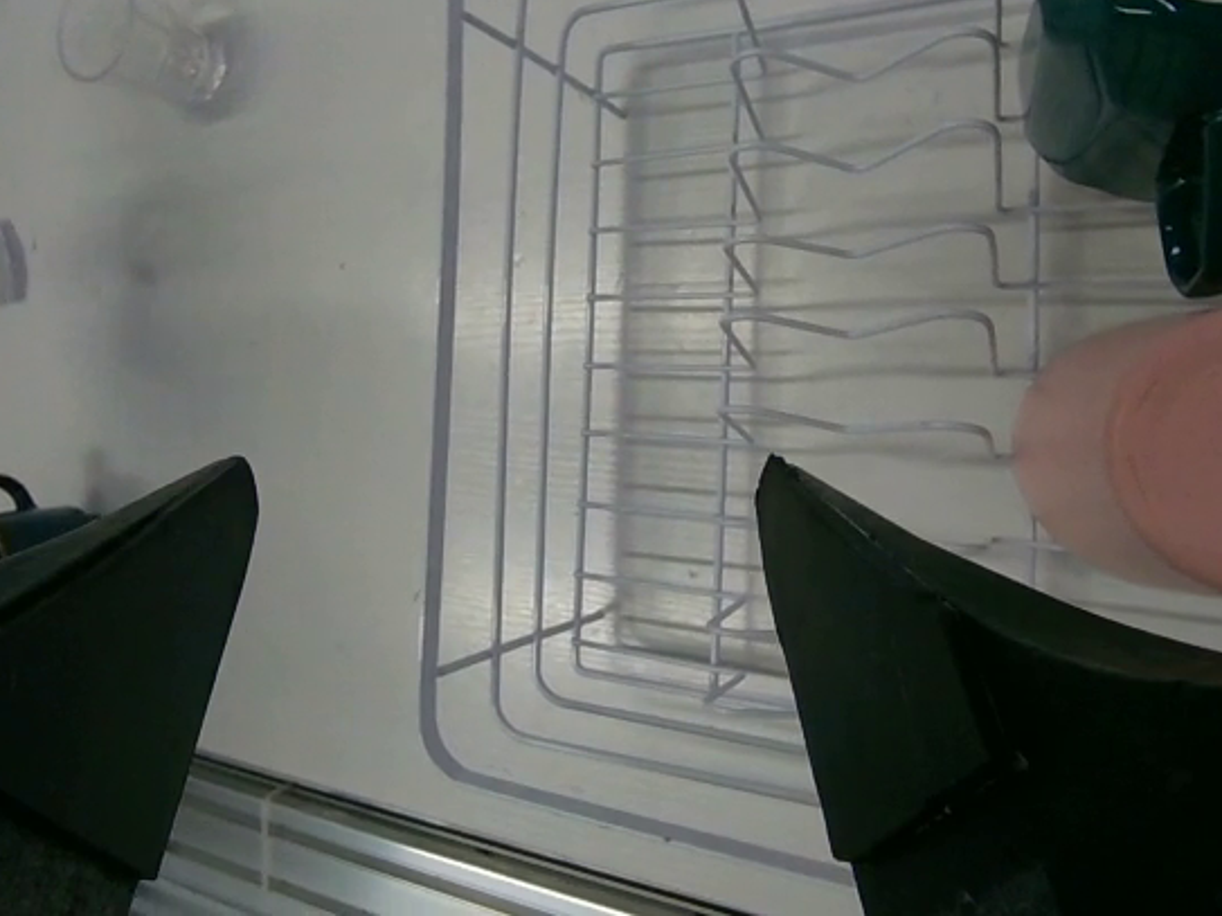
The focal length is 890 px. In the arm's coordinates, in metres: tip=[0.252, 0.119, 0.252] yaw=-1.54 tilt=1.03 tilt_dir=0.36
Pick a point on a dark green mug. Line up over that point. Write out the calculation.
Dark green mug: at (1128, 59)
Going straight down, the gripper lands at: (812, 453)
Gap right in the picture: about 0.103 m
Gap up in the picture: about 0.100 m
Picture right, in the arm's axes = (cos(yaw), sin(yaw)) = (cos(-1.54), sin(-1.54)) = (0.031, -1.000)
Picture up, in the arm's axes = (-sin(yaw), cos(yaw)) = (1.000, 0.031)
Move = gap right * picture right + gap up * picture up = 0.103 * (0.031, -1.000) + 0.100 * (1.000, 0.031) = (0.103, -0.100) m
New position = tip + move = (0.252, 0.119) + (0.103, -0.100) = (0.355, 0.019) m
Distance to move = sqrt(0.103^2 + (-0.100)^2) = 0.144 m
Lined up before moving (within 0.02 m)? 0.144 >= 0.02, so no
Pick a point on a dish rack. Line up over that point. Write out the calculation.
Dish rack: at (757, 223)
Going straight down, the gripper lands at: (812, 453)
Gap right in the picture: about -0.021 m
Gap up in the picture: about 0.097 m
Picture right, in the arm's axes = (cos(yaw), sin(yaw)) = (cos(-1.54), sin(-1.54)) = (0.031, -1.000)
Picture up, in the arm's axes = (-sin(yaw), cos(yaw)) = (1.000, 0.031)
Move = gap right * picture right + gap up * picture up = -0.021 * (0.031, -1.000) + 0.097 * (1.000, 0.031) = (0.096, 0.024) m
New position = tip + move = (0.252, 0.119) + (0.096, 0.024) = (0.348, 0.143) m
Distance to move = sqrt(0.096^2 + 0.024^2) = 0.099 m
Lined up before moving (within 0.02 m)? 0.099 >= 0.02, so no
